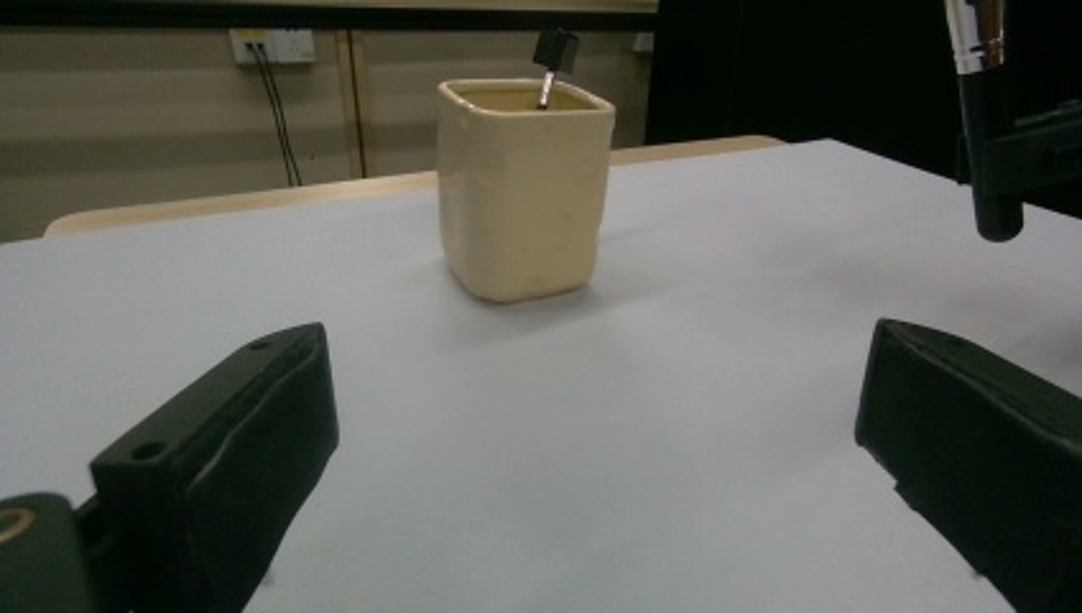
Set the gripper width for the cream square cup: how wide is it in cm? 9.3 centimetres
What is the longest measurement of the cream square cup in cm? 13.2 centimetres
